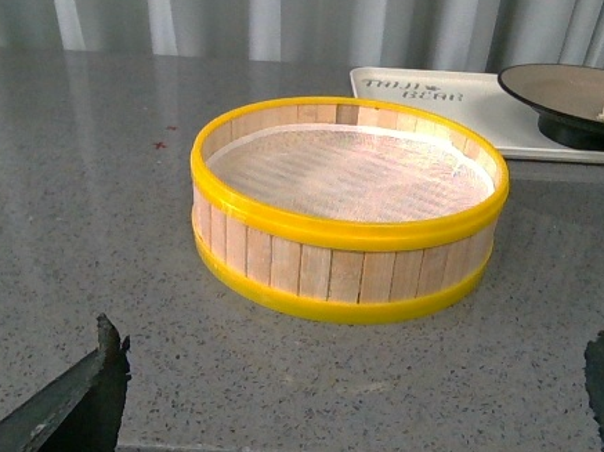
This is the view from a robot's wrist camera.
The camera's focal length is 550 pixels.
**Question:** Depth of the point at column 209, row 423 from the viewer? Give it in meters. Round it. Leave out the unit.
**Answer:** 0.26

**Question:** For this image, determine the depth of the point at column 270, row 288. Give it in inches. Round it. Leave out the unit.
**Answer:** 13

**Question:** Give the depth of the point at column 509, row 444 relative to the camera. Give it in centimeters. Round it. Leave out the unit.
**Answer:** 25

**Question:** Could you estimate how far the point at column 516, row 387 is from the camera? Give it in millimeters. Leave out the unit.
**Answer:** 286

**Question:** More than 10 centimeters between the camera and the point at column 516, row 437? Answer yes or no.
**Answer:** yes

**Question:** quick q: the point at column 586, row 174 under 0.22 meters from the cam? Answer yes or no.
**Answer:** no

